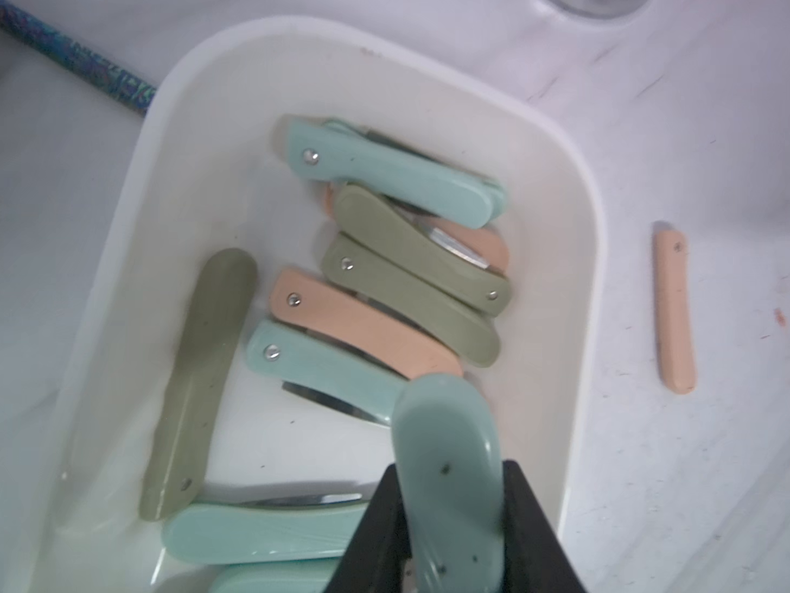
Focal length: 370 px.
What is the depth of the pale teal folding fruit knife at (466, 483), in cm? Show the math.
Actual size ≈ 2.0 cm
Edge pixels: (401, 493), (503, 479)
Size in pixels = √((503 − 401)² + (493 − 479)²) = 103 px
Distance from the camera = focal length × actual size / size in pixels = 370 × 2.0 / 103 = 7.2 cm
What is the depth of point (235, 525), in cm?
14.9
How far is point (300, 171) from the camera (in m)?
0.161
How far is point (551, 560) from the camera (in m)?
0.063
